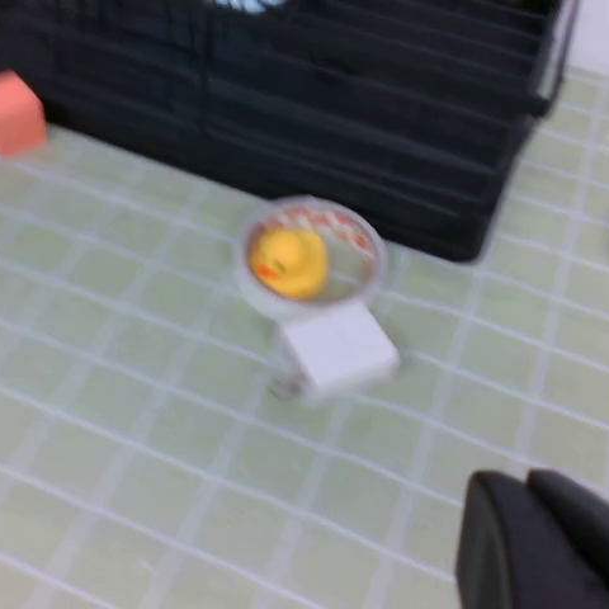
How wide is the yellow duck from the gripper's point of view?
~0.048 meters.
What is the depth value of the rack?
~0.561 meters.
